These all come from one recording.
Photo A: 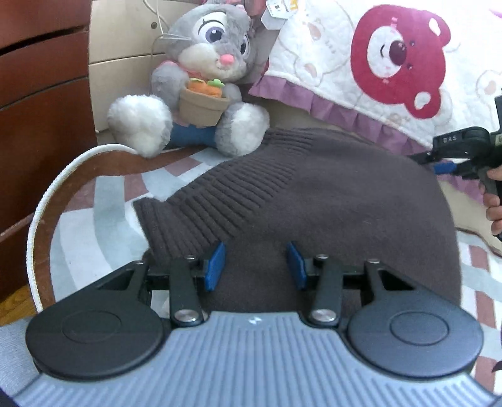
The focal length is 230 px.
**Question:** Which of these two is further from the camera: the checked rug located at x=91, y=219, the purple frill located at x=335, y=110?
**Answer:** The purple frill

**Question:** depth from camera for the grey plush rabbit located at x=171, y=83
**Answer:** 38.7 cm

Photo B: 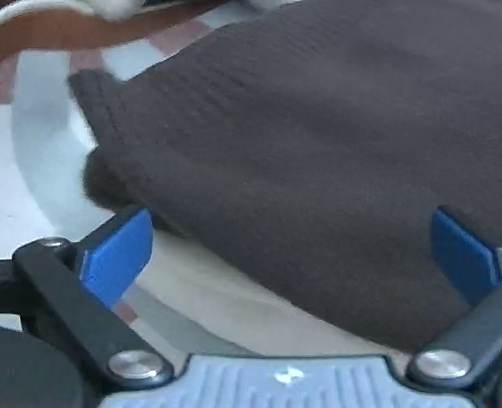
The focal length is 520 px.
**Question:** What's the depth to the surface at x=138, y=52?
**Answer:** 50.4 cm

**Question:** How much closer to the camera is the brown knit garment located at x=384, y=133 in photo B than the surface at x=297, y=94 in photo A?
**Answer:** 20.2 cm

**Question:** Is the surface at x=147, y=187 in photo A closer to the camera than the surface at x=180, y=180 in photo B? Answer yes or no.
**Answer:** No

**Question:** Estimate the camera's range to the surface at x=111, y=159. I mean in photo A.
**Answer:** 26.1 cm

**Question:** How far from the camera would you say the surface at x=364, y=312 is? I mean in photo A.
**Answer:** 6.0 cm

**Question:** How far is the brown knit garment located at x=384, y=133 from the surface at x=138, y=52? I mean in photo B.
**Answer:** 35.4 cm

